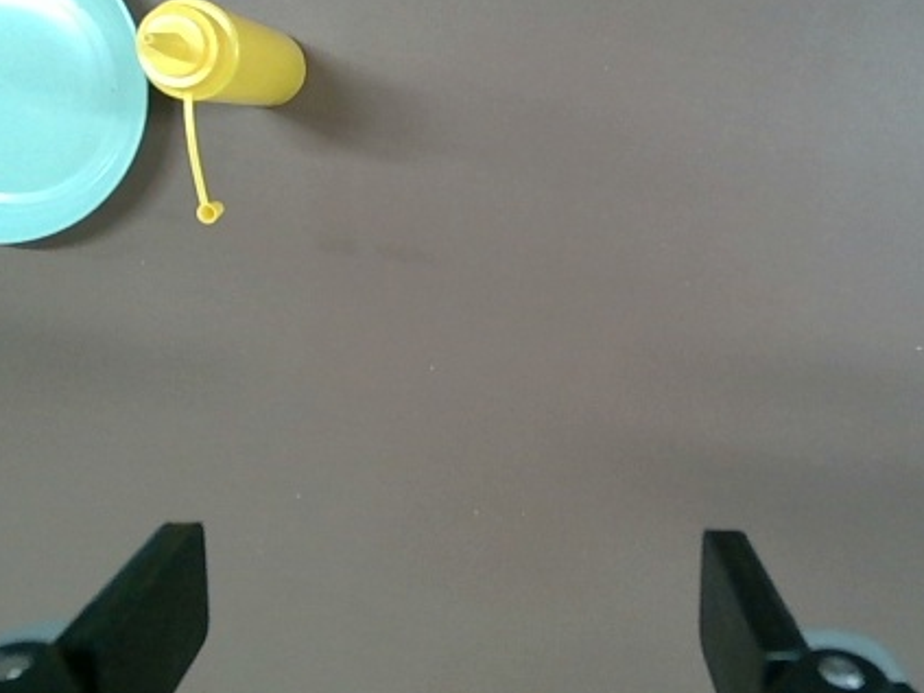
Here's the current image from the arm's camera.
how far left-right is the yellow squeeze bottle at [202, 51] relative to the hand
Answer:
13.0 centimetres left
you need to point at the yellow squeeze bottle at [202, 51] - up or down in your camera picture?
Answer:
Up
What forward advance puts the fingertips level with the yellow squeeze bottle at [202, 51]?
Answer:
23.4 centimetres
